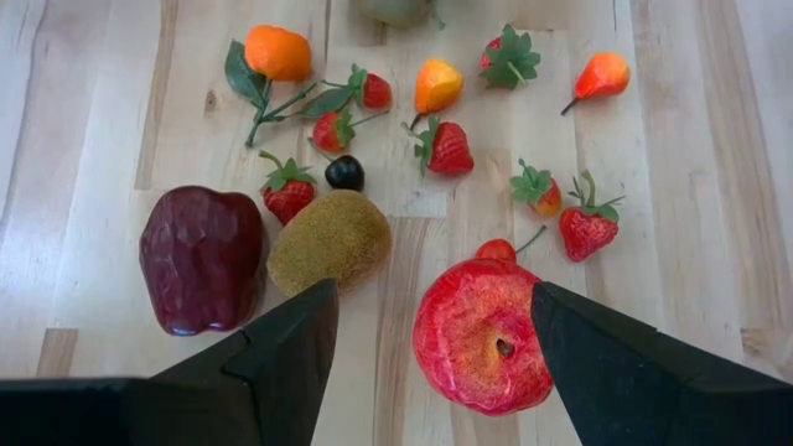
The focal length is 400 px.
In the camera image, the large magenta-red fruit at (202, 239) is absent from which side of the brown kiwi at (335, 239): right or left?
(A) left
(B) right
(B) right
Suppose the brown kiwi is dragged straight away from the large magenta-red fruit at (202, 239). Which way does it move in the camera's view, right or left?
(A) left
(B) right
(B) right
